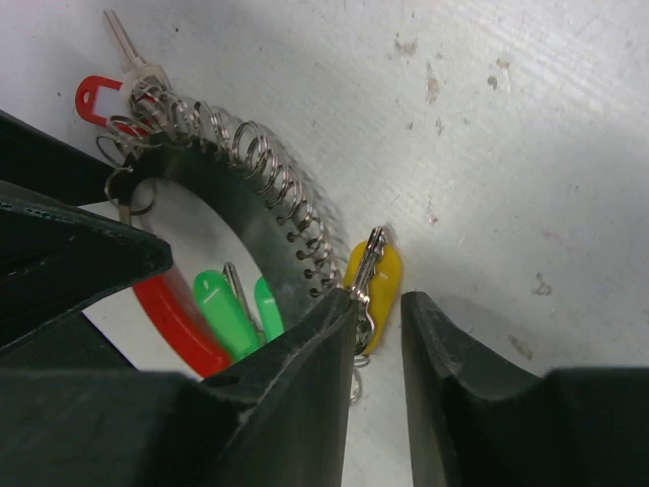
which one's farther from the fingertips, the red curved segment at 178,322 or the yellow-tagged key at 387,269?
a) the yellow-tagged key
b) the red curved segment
b) the red curved segment
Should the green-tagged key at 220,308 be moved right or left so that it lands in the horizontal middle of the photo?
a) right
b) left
a) right
